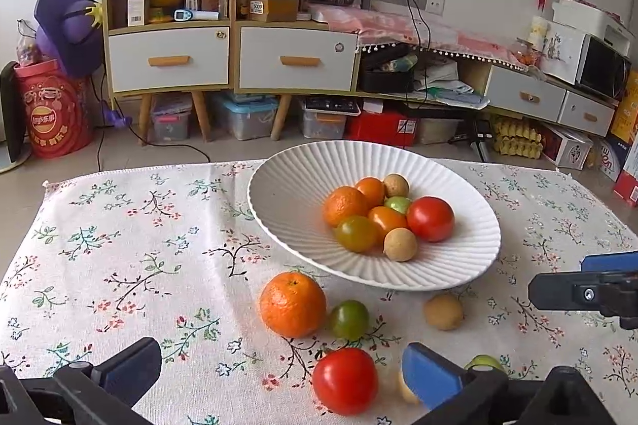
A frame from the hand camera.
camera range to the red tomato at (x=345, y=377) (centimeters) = 18.5
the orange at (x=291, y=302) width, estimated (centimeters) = 4.1
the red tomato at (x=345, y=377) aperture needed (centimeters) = 3.4
